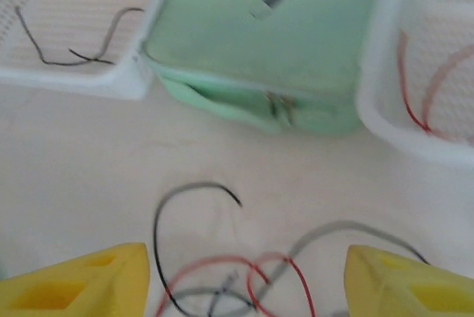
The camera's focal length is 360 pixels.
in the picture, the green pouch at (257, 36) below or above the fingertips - Above
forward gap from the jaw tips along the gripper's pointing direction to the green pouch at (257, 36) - 30.1 centimeters
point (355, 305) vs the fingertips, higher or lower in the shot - Lower
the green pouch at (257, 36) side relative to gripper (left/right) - Right
